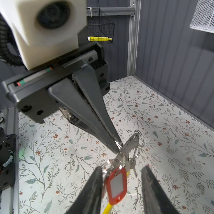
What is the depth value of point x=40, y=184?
approximately 40.8 centimeters
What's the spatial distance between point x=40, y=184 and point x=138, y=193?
approximately 30.4 centimeters
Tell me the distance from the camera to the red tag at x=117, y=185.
approximately 12.0 centimeters
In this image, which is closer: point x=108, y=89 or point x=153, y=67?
point x=108, y=89
